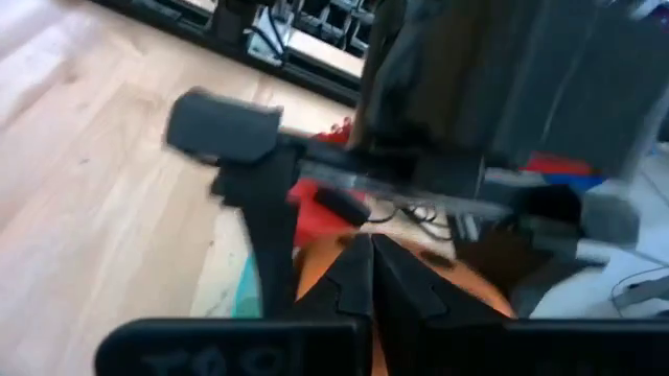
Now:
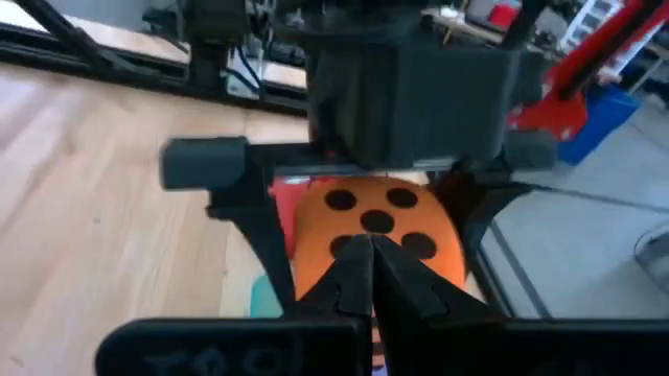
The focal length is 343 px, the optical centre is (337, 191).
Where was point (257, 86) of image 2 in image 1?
[281, 51]
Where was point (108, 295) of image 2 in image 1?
[82, 241]
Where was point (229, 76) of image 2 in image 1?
[253, 35]
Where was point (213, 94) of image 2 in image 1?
[233, 50]
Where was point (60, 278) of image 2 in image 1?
[33, 213]
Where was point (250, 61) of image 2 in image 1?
[277, 23]
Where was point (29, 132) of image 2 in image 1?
[28, 49]
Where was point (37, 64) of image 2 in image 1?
out of view
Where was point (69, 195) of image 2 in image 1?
[59, 127]
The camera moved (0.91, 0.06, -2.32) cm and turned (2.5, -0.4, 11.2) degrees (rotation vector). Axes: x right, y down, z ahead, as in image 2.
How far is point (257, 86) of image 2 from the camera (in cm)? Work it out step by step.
Match in image 1: (281, 51)
Lens distortion: small
Without the rotation = (281, 51) rotated by (-2.5, 0.4, -11.2) degrees = (260, 81)
Shift in y = 81 - 86 = -5 px, too small to triangulate
Depth by eye: about 55.0 cm
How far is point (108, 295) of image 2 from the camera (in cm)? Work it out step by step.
Match in image 1: (82, 241)
Lens distortion: small
Without the rotation = (82, 241) rotated by (-2.5, 0.4, -11.2) degrees = (99, 305)
Shift in y = 305 - 295 = 10 px
Pixels from centre = 305 - 191 = 114 px
Depth = (focal length * move down - pixels from centre * move ahead) / shift = (343 * 0.06 - 114 * (-2.32)) / 10 = (20.58 - (-264.48)) / 10 = 285.06 / 10 = 28.5 cm
